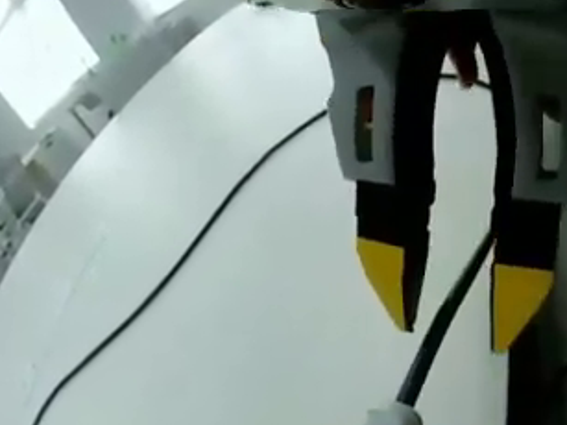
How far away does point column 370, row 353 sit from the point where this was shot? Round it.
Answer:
23 centimeters.
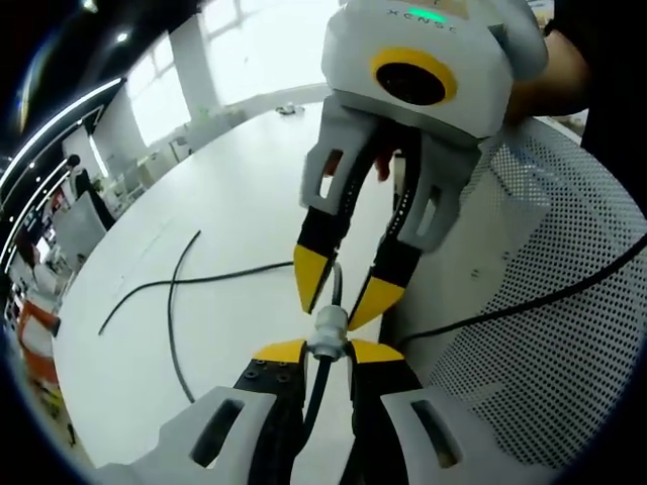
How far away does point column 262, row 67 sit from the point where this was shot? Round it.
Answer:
169 centimeters.
